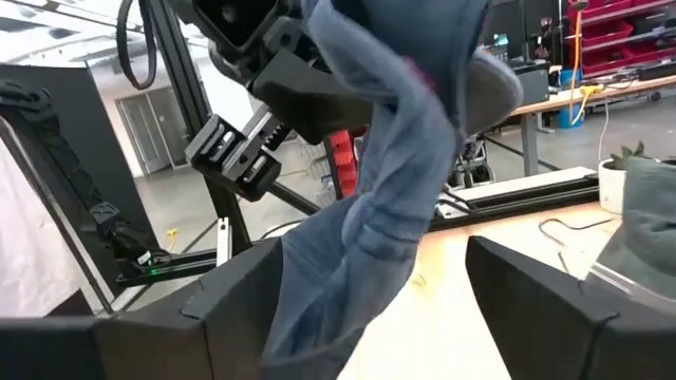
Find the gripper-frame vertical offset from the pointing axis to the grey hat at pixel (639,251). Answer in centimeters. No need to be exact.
11 cm down

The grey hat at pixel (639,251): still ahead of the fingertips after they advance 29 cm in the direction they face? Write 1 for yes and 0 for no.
0

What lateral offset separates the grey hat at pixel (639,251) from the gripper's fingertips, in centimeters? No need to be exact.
27 cm to the right

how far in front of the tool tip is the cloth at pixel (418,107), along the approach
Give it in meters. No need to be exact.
0.01 m

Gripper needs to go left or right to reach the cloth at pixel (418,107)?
right

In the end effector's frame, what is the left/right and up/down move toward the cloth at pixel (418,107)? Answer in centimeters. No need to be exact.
1 cm to the right and 4 cm up

